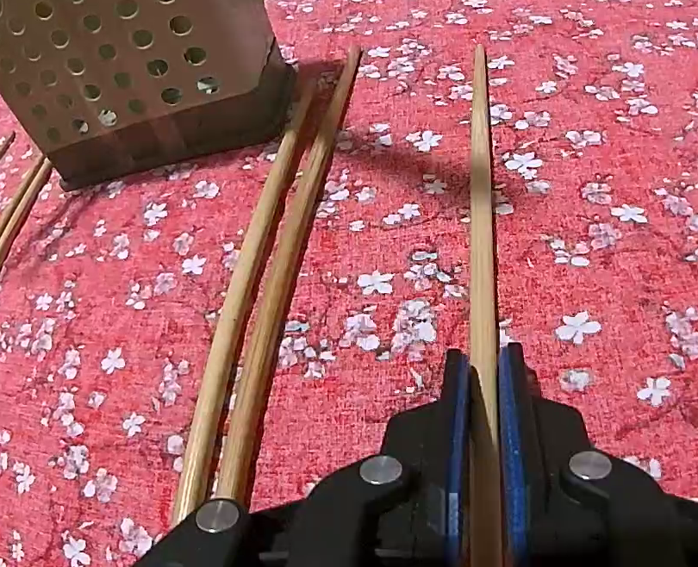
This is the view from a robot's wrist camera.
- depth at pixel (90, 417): 0.156m.
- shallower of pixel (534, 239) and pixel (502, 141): Pixel (534, 239).
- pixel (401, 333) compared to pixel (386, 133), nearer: Pixel (401, 333).
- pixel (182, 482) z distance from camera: 0.131m.
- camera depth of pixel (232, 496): 0.126m.
